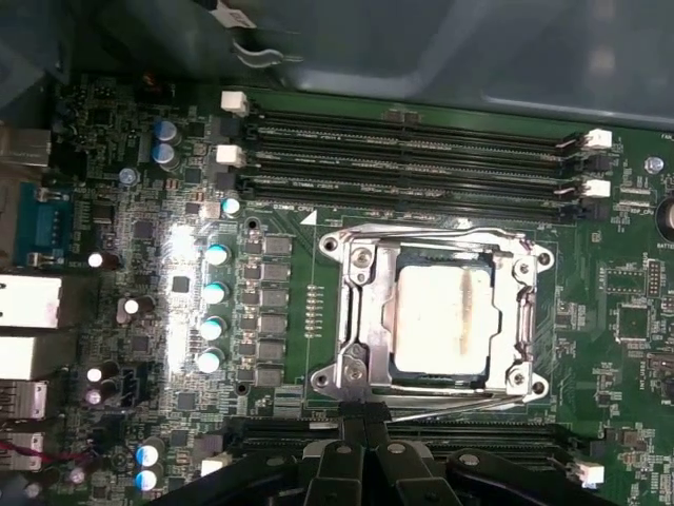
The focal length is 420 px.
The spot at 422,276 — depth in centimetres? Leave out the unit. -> 17.1
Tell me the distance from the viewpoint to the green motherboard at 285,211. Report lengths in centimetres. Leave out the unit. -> 17.4
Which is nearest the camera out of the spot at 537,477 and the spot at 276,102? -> spot at 537,477
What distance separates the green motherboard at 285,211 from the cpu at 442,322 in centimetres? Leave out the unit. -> 7.9
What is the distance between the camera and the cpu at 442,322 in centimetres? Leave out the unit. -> 17.1
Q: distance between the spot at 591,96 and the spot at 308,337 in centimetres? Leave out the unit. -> 15.2
